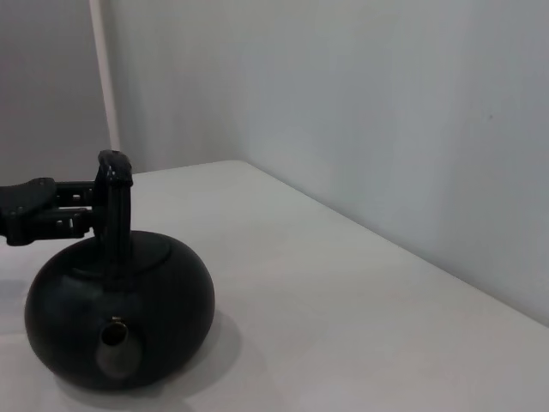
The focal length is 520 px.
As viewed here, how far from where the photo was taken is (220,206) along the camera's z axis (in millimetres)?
655

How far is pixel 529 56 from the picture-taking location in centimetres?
39.4

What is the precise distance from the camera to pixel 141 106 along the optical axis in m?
1.124

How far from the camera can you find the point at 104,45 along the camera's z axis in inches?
46.63

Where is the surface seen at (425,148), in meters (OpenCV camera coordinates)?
(0.139, -0.056, 0.500)

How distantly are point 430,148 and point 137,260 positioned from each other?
11.59 inches

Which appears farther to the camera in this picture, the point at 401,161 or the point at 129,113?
the point at 129,113

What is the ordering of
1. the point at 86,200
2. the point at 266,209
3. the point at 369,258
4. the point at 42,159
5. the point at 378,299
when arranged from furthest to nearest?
the point at 42,159 > the point at 266,209 > the point at 369,258 > the point at 378,299 > the point at 86,200

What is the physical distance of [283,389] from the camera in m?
0.356

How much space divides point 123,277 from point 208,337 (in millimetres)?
106

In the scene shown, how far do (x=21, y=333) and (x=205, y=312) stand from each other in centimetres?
16.4

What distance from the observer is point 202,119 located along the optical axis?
0.898 meters

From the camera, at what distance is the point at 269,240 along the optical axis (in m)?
0.566

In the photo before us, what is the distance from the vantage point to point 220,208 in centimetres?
65.2

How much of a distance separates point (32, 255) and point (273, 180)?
329 millimetres

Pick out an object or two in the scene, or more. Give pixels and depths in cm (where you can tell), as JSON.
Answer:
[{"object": "teapot", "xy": [119, 313]}, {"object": "white vertical strip", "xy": [103, 77], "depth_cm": 119.9}]

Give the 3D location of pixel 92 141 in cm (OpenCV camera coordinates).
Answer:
(-44.2, -15.5, 122.8)

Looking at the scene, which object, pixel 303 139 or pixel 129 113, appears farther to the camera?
pixel 129 113
